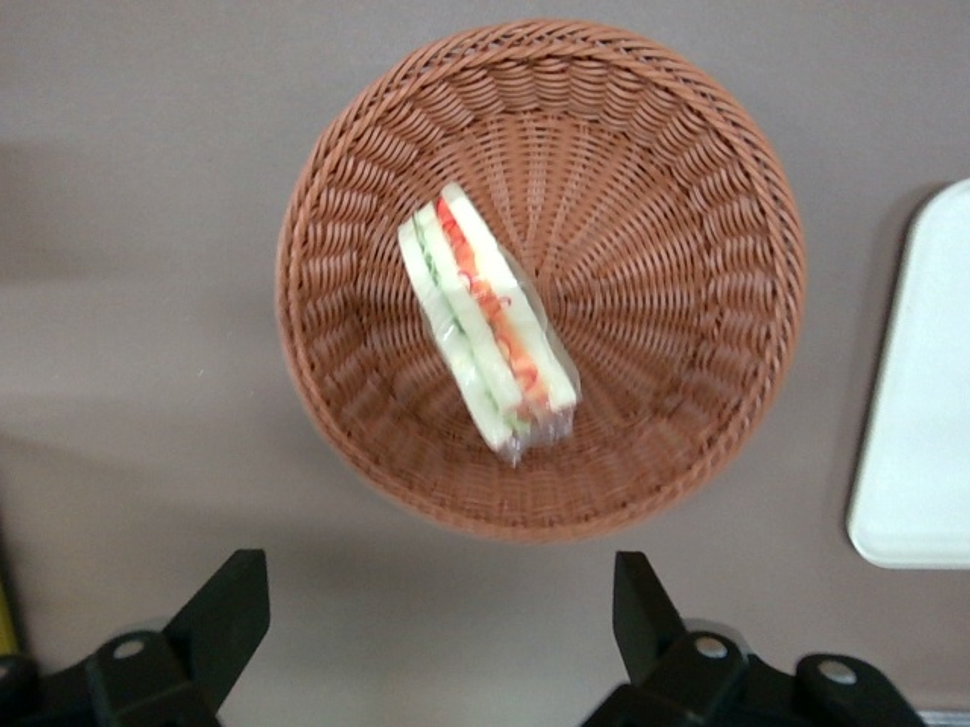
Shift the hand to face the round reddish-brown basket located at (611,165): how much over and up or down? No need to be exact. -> Right by 3 inches, then up by 6 inches.
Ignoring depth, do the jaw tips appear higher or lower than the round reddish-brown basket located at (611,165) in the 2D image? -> Lower.
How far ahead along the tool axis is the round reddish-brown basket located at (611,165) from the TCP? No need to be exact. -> 8 inches.
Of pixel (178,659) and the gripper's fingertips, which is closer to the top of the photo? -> The gripper's fingertips.
